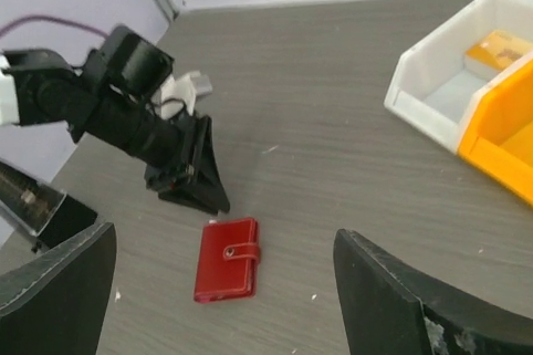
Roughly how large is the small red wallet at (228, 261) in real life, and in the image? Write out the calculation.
Actual size ≈ 10.2 cm
Endpoints: (223, 299), (234, 220)
Size in the image = sqrt((234 - 223)^2 + (299 - 220)^2) = 80 px
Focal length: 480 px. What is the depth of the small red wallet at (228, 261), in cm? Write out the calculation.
Distance = focal length * actual size / size in the image = 480 * 10.2 / 80 = 61.2 cm
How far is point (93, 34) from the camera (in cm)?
99.2
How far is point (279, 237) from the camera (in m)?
0.589
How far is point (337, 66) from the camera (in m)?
0.728
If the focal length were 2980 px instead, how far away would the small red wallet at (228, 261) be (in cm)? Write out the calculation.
Distance = focal length * actual size / size in the image = 2980 * 10.2 / 80 = 379.9 cm
